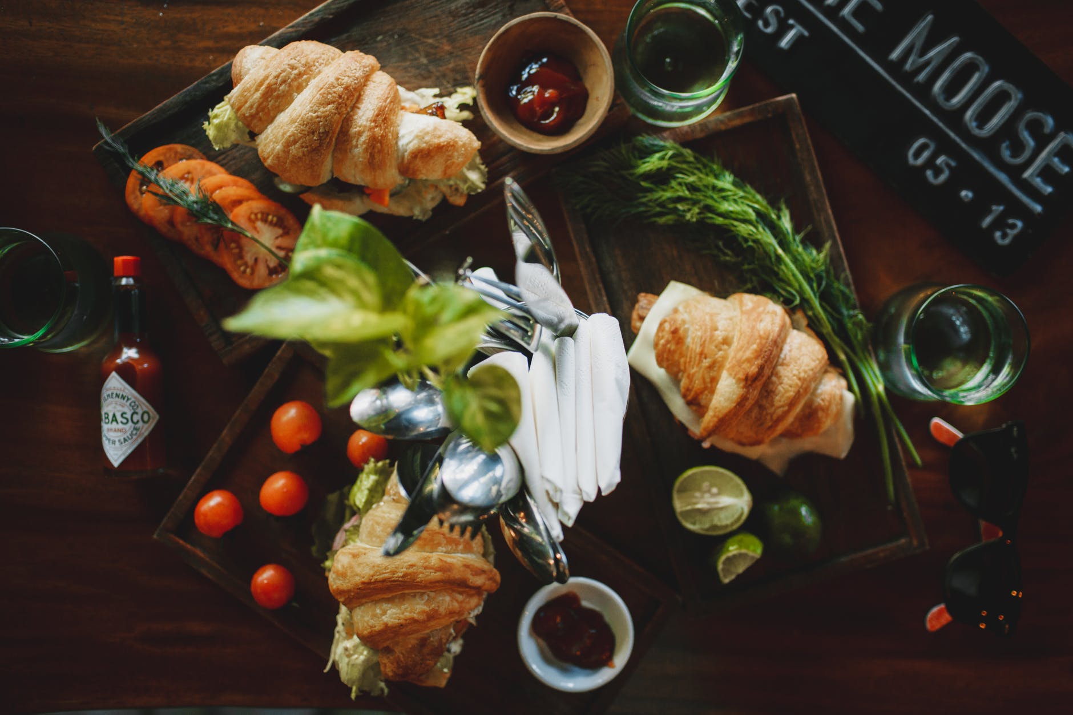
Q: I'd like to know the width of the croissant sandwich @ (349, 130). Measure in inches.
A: 3.6
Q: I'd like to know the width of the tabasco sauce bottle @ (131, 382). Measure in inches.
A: 1.5
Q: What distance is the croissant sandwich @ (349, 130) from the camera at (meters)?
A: 0.441
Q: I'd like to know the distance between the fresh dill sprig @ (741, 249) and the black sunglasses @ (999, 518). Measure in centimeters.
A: 25.9
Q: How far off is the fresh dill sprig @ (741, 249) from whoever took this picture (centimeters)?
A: 51.8
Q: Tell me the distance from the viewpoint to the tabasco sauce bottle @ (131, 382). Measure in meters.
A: 0.503
